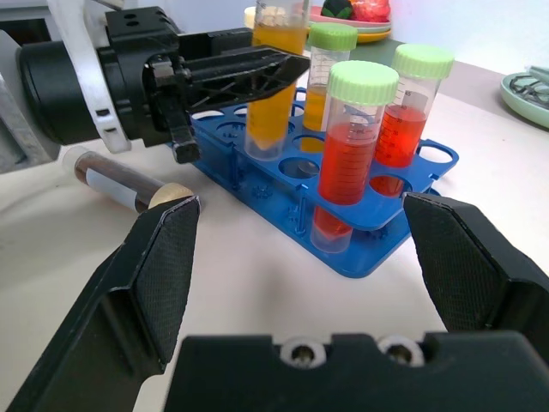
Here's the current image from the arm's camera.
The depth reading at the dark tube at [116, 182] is 24 cm.
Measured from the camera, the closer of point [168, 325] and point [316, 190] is point [168, 325].
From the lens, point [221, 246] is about 23 cm away.
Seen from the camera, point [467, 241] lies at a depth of 7 cm.
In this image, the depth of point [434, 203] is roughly 9 cm.
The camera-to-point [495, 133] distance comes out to 38 cm.
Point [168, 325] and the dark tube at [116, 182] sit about 19 cm from each other.
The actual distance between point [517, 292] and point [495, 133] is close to 39 cm.
